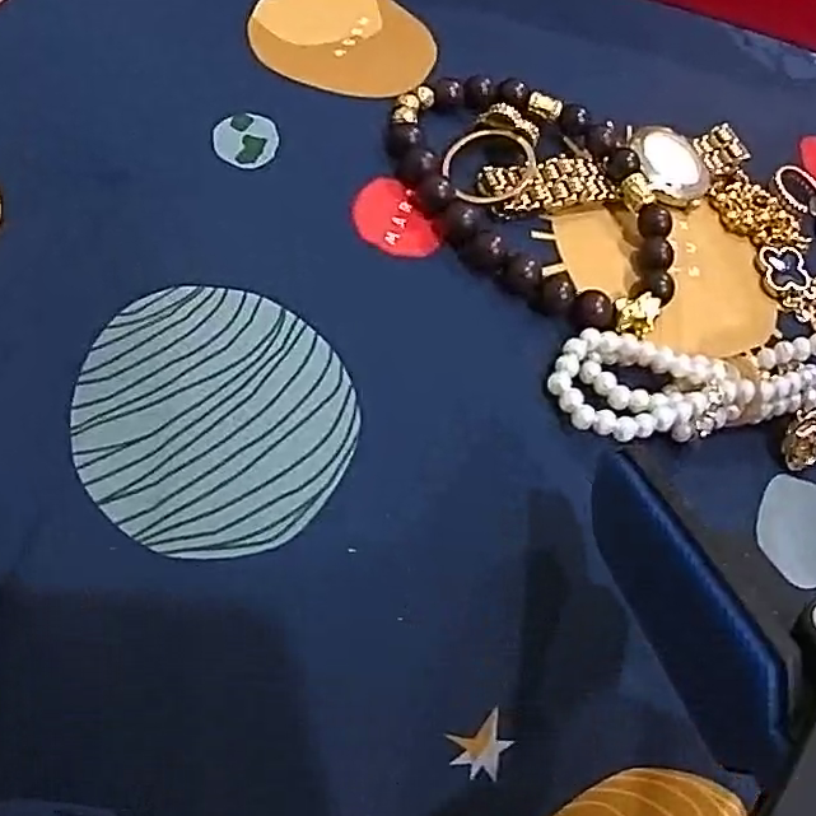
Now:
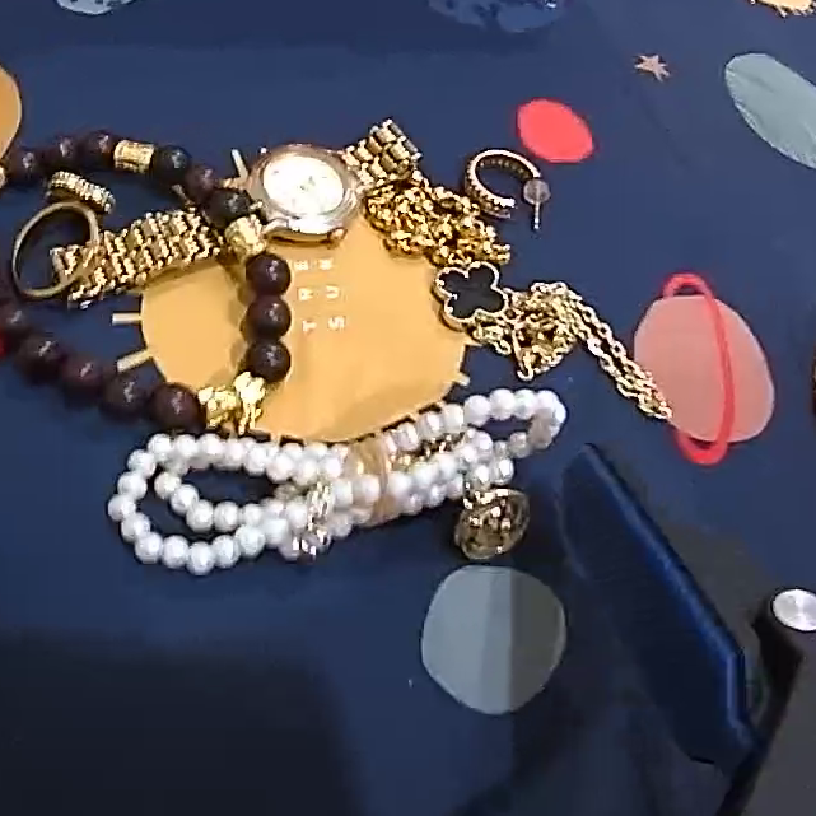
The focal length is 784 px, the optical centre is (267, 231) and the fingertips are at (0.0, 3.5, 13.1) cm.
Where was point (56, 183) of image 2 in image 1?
[495, 114]
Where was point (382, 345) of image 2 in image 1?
[723, 296]
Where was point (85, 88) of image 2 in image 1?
[473, 42]
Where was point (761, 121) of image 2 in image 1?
out of view
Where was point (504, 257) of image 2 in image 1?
[804, 248]
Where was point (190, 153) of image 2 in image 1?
[589, 114]
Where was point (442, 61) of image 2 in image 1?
[747, 88]
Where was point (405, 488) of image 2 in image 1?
[768, 395]
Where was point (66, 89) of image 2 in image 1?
[463, 40]
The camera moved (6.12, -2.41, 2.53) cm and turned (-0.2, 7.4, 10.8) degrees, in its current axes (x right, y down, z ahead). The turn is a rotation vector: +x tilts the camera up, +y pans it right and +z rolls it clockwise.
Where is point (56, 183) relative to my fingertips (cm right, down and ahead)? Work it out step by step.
Match in image 1: (495, 114)
Lens distortion: small
Without the rotation = (495, 114) rotated by (0.2, -7.4, -10.8) degrees = (364, 84)
Disparity in x = 364 - 56 = 308 px
Pixels from centre = 364 - 267 = 97 px
Depth = (focal length * move right - pixels from centre * move ahead) / disparity = (784 * 6.12 - 97 * 2.53) / 308 = (4798.08 - 245.41) / 308 = 4552.67 / 308 = 14.8 cm
Right of the camera = (x - centre x) * depth / focal length = (56 - 267) * 14.8 / 784 = -4.0 cm
Down from the camera = (y - centre y) * depth / focal length = (183 - 231) * 14.8 / 784 = -0.9 cm
Offset = (right, down, depth) - fingertips = (-4.0, -0.9, 14.8) - (0.0, 3.5, 13.1) = (-4.0, -4.4, 1.7) cm
Would closing now pinch that exact spot? no
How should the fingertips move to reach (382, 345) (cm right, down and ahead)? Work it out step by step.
Match in image 1: (723, 296)
Lens distortion: too large to triangulate
Depth by eye ~ 13.8 cm
Right of the camera = (x - centre x) * depth / focal length = (382 - 267) * 13.8 / 784 = 2.0 cm
Down from the camera = (y - centre y) * depth / focal length = (345 - 231) * 13.8 / 784 = 2.0 cm
Offset = (right, down, depth) - fingertips = (2.0, 2.0, 13.8) - (0.0, 3.5, 13.1) = (2.0, -1.5, 0.7) cm
Would closing now pinch that exact spot? maybe
